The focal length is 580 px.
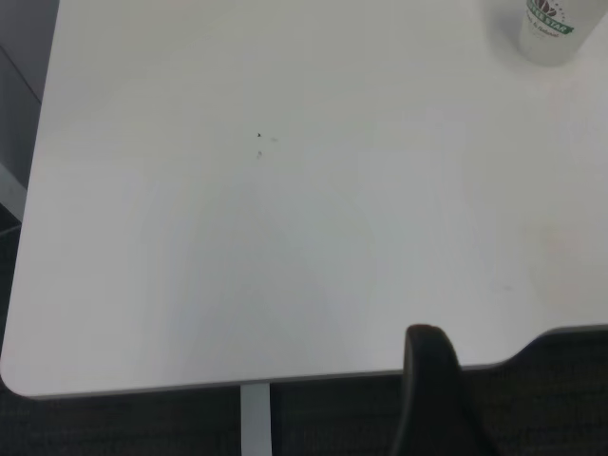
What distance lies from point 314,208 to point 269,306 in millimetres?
100

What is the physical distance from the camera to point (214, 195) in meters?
0.54

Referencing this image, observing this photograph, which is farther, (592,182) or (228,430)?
(228,430)

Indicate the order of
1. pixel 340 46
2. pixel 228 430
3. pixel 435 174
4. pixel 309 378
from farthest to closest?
pixel 228 430, pixel 340 46, pixel 435 174, pixel 309 378

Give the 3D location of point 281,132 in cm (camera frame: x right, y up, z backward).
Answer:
(-2.8, 10.0, -56.5)

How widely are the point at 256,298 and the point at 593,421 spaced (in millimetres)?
1051

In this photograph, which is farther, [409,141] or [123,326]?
[409,141]

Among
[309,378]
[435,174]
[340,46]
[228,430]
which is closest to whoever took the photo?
[309,378]

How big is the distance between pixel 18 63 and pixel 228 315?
48.1 cm

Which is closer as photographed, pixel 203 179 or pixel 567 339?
pixel 203 179

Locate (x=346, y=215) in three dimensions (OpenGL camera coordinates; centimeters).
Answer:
(3.2, 1.8, -52.4)

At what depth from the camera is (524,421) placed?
4.111 ft

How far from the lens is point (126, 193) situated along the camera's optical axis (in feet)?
1.79

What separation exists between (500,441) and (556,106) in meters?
0.90

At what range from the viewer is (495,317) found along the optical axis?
0.48 m

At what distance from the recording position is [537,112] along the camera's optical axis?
558mm

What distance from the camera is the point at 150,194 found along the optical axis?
0.55 metres

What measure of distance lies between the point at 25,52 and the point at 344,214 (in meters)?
0.49

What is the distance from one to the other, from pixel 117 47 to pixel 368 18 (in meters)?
0.27

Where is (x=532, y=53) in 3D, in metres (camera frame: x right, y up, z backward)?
(0.219, 0.179, -0.580)

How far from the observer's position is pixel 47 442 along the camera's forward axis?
1287mm

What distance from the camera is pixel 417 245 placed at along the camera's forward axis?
20.01 inches

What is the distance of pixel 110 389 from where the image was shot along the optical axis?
1.546 ft
